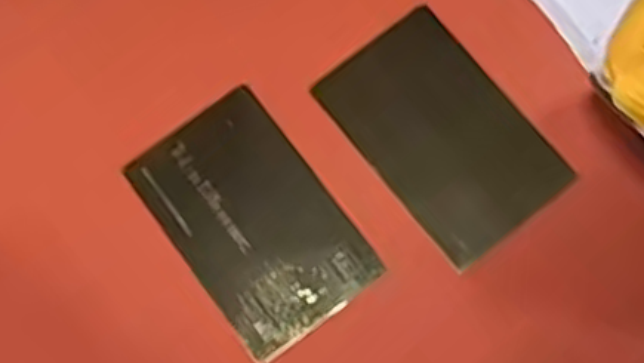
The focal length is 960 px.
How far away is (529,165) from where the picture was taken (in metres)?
0.33

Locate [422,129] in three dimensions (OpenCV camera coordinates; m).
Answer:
(0.035, -0.018, 0.336)

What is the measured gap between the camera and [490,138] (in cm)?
33.2

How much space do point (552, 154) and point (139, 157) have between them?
0.14m

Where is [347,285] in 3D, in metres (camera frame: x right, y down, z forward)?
(0.008, 0.035, 0.320)

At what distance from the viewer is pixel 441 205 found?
0.33 metres

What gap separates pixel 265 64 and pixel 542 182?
0.350ft

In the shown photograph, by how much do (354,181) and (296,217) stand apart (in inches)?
0.92

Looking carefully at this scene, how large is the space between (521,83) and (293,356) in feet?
0.41

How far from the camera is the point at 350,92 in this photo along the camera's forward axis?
342 mm

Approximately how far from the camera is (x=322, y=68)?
34.6cm

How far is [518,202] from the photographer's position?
324mm

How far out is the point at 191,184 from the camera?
335 mm

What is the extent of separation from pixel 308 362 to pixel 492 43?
0.13 meters

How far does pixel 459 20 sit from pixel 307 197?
8.5cm

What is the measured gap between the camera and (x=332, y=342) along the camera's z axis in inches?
12.25

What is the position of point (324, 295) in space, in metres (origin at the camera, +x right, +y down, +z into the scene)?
(0.001, 0.038, 0.320)

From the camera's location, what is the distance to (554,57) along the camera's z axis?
0.34m
